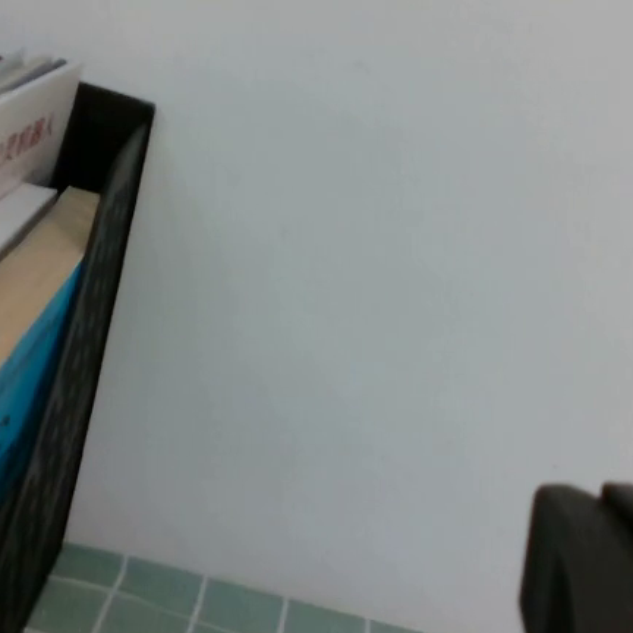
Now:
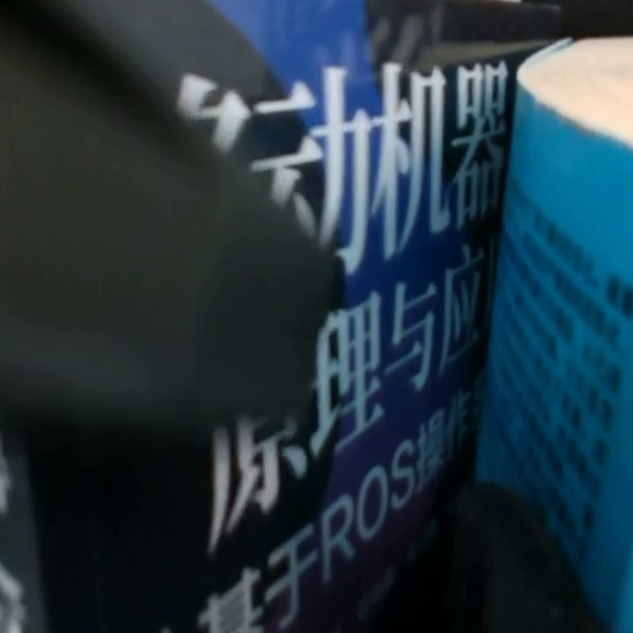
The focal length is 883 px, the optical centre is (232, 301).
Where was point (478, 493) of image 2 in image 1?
on the gripper
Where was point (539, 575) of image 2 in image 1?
on the gripper
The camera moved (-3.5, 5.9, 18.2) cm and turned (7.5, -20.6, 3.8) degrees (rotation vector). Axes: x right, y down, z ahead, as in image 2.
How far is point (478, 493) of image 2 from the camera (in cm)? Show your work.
Match in image 1: it moves with the camera, so can't triangulate
Depth ≈ 10.9 cm
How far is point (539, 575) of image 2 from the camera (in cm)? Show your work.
Match in image 1: it moves with the camera, so can't triangulate
Depth ≈ 8.8 cm
